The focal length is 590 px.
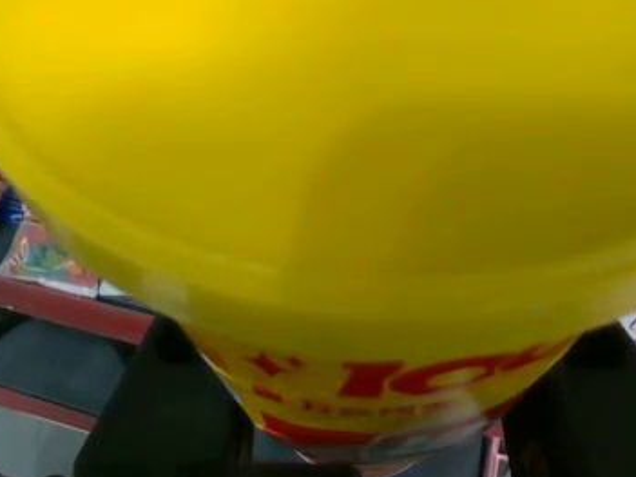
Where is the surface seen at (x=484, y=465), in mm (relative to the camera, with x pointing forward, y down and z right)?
(950, 355, 262)

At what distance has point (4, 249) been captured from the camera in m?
0.72

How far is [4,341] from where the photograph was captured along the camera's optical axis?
109.4 centimetres

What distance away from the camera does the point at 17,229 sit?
2.395ft

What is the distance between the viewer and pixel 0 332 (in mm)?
1100

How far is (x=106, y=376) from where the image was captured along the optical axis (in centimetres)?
106.2

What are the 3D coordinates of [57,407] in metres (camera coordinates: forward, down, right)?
(1.047, 0.292, -0.453)

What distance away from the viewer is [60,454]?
1071 mm

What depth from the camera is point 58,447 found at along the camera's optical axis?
1.07 meters

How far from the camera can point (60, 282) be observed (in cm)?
69.7

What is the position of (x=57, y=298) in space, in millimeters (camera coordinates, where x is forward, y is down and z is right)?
(701, 70, -306)

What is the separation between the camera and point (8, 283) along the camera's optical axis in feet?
2.32
